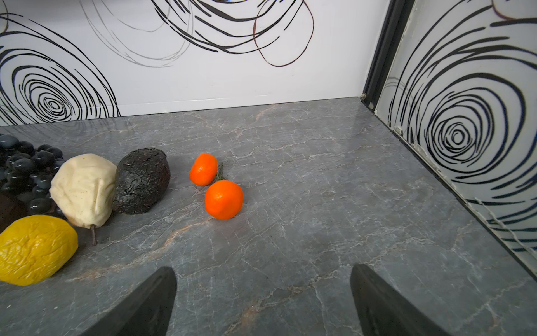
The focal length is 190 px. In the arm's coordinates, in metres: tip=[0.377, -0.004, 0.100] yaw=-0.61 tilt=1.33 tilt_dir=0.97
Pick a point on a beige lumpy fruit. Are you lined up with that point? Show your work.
Beige lumpy fruit: pixel (82, 183)
Spot straight below the gripper: (267, 323)
Gap right in the image ≈ -0.198 m
Gap up in the image ≈ 0.108 m
Image right, in the arm's axes = (cos(yaw), sin(yaw)) = (cos(-0.61), sin(-0.61)) = (0.820, -0.573)
Image up, in the arm's axes = (-sin(yaw), cos(yaw)) = (0.573, 0.820)
Move = gap right * image right + gap up * image up = -0.198 * (0.820, -0.573) + 0.108 * (0.573, 0.820) = (-0.100, 0.202) m
New position = tip + move = (0.377, -0.004) + (-0.100, 0.202) = (0.277, 0.198) m
Length of the move = sqrt((-0.100)^2 + 0.202^2) = 0.225 m
Lined up (within 0.02 m)? 0.225 >= 0.02, so no
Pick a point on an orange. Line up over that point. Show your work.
Orange: pixel (224, 197)
Spot straight below the gripper: (267, 323)
Gap right in the image ≈ -0.041 m
Gap up in the image ≈ 0.094 m
Image right, in the arm's axes = (cos(yaw), sin(yaw)) = (cos(-0.61), sin(-0.61)) = (0.820, -0.573)
Image up, in the arm's axes = (-sin(yaw), cos(yaw)) = (0.573, 0.820)
Move = gap right * image right + gap up * image up = -0.041 * (0.820, -0.573) + 0.094 * (0.573, 0.820) = (0.020, 0.101) m
New position = tip + move = (0.377, -0.004) + (0.020, 0.101) = (0.397, 0.097) m
Length of the move = sqrt(0.020^2 + 0.101^2) = 0.103 m
Lined up already (within 0.02 m)? 0.103 >= 0.02, so no
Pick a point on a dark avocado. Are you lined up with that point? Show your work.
Dark avocado: pixel (142, 173)
Spot straight below the gripper: (267, 323)
Gap right in the image ≈ -0.140 m
Gap up in the image ≈ 0.125 m
Image right, in the arm's axes = (cos(yaw), sin(yaw)) = (cos(-0.61), sin(-0.61)) = (0.820, -0.573)
Image up, in the arm's axes = (-sin(yaw), cos(yaw)) = (0.573, 0.820)
Move = gap right * image right + gap up * image up = -0.140 * (0.820, -0.573) + 0.125 * (0.573, 0.820) = (-0.043, 0.183) m
New position = tip + move = (0.377, -0.004) + (-0.043, 0.183) = (0.334, 0.179) m
Length of the move = sqrt((-0.043)^2 + 0.183^2) = 0.188 m
Lined up (within 0.02 m)? 0.188 >= 0.02, so no
